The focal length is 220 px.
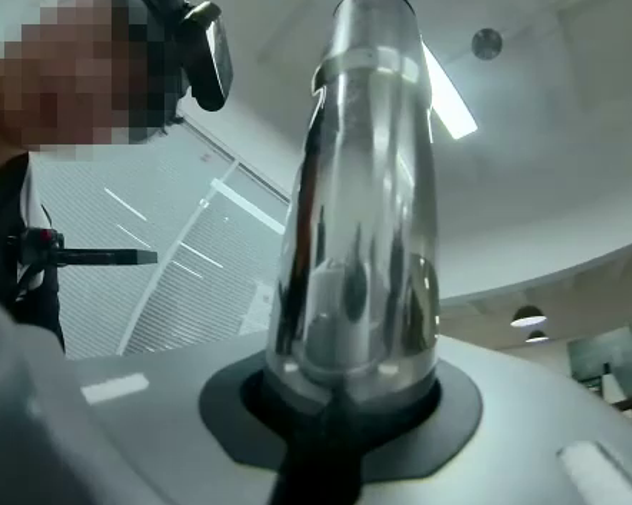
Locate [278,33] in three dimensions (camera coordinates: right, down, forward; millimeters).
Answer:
(-429, -1925, 1350)

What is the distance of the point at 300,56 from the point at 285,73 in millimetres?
223

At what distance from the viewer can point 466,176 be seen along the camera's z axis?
207.1cm

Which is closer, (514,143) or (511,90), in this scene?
(511,90)

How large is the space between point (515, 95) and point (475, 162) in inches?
35.21

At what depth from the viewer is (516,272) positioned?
58.52 inches

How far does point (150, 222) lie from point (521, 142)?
335.2 cm

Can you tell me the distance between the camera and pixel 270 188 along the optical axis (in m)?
1.091

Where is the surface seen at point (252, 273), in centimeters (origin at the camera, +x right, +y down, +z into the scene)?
(-26.7, 9.3, 91.4)

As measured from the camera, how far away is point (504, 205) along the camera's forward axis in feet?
5.692

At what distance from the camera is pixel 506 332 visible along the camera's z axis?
2.650m

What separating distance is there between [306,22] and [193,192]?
5.635 feet

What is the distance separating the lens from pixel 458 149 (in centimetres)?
189.1

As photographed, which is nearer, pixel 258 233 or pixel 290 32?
pixel 258 233

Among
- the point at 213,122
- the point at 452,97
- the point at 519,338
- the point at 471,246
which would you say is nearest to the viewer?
the point at 452,97

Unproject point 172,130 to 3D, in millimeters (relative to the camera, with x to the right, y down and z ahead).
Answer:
(-1009, -772, 1208)

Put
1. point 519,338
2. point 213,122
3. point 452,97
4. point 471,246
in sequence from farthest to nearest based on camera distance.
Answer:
point 519,338 → point 471,246 → point 213,122 → point 452,97

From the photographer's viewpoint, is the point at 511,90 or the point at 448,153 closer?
the point at 511,90

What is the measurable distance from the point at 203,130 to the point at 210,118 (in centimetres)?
17.0

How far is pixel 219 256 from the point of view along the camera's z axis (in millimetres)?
929

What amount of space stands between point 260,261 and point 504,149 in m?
2.757

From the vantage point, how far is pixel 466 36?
97.8 centimetres

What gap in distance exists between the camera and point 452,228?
2.161 meters
